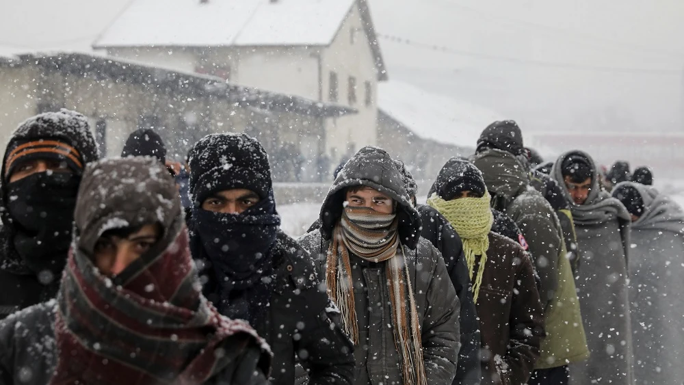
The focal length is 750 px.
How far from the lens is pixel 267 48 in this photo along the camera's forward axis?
33.8 metres

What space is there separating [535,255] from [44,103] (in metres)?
14.1

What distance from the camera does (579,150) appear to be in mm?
6285

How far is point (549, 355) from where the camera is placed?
16.5 ft

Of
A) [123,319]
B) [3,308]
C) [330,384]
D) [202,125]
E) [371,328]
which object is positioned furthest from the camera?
[202,125]

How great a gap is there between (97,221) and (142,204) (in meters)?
0.10

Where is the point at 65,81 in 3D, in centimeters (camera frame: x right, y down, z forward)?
(-621, -250, 1688)

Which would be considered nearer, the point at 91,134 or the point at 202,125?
the point at 91,134

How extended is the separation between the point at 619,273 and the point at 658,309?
1.36 meters

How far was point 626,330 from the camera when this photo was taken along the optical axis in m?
6.13

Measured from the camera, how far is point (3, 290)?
2.09 metres

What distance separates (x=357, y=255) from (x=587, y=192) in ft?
11.8

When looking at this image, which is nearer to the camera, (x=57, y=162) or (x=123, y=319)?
(x=123, y=319)

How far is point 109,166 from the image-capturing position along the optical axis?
5.53ft

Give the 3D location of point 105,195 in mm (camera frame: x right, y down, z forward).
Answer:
(-509, 7, 1619)

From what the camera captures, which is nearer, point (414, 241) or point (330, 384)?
point (330, 384)

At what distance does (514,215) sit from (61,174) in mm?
3520

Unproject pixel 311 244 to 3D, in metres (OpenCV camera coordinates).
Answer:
(-0.14, 0.23, 3.37)

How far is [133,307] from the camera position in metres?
1.59

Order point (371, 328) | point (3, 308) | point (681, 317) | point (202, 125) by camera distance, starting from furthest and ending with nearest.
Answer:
point (202, 125), point (681, 317), point (371, 328), point (3, 308)

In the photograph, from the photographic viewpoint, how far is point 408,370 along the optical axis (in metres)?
3.06

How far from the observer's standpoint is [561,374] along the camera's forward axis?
5199mm

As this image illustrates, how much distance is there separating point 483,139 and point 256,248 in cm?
336
